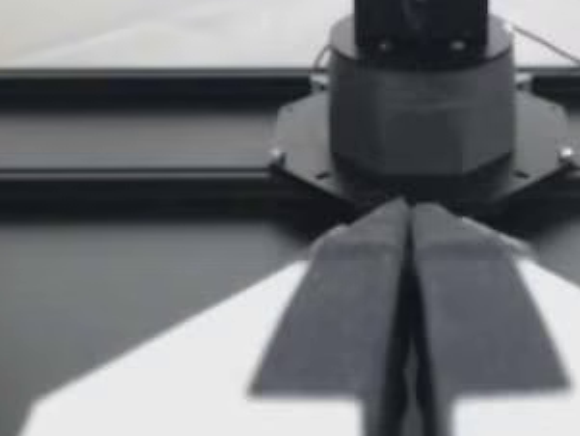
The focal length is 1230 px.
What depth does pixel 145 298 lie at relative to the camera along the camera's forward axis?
69.3 centimetres

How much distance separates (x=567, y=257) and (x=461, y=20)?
0.152 meters

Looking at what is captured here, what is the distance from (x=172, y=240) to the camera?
74.4 centimetres

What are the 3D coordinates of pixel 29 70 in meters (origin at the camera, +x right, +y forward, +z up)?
(-0.195, 0.948, 0.111)

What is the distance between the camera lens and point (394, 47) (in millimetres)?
737

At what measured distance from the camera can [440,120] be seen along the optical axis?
73.2 centimetres

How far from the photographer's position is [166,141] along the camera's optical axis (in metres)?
0.861

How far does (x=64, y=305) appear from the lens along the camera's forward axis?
0.690m

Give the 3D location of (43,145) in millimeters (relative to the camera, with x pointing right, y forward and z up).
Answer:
(-169, 868, 50)

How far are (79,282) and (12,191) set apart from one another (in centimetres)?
11.6

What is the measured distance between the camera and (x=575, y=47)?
1.010 metres

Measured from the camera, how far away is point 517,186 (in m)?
0.736

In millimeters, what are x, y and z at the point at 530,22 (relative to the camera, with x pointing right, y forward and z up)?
(201, 1015, 164)

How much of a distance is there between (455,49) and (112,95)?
302 millimetres

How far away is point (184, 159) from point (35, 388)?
0.815 feet

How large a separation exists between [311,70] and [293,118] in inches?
4.17

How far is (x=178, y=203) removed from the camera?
783mm
